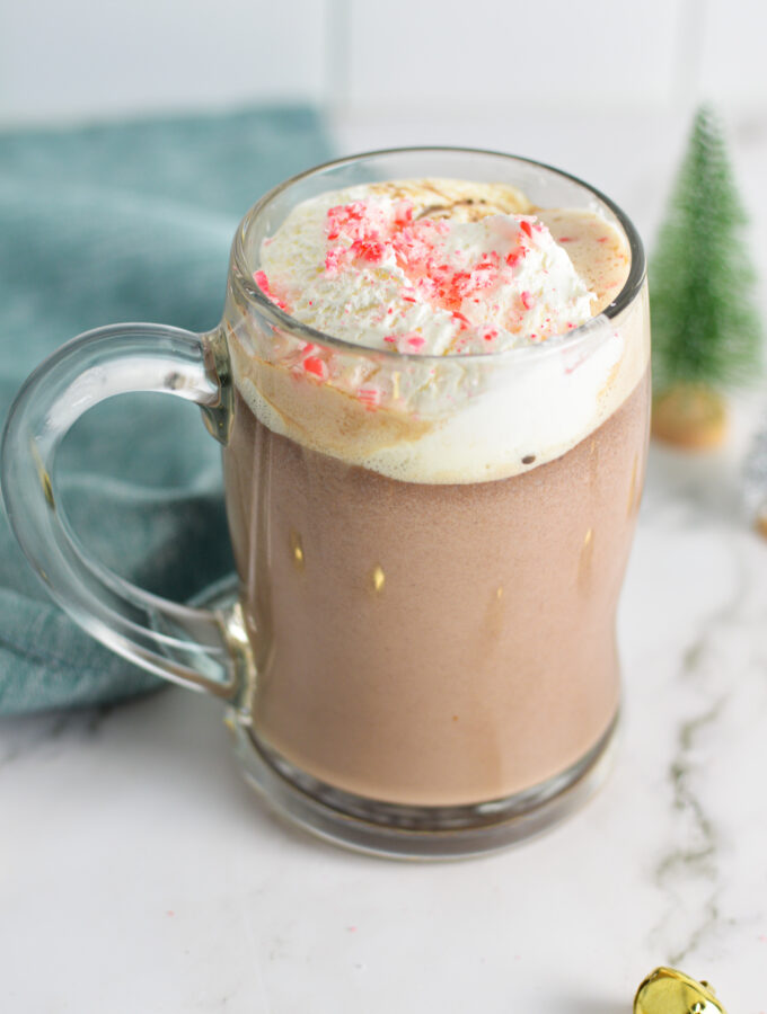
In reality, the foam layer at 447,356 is 2.9 inches wide.
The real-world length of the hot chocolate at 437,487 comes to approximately 4.5 inches.
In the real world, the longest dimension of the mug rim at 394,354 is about 2.9 inches.
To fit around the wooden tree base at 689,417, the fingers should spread 0.8 inches.
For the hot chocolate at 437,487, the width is 3.0 inches.
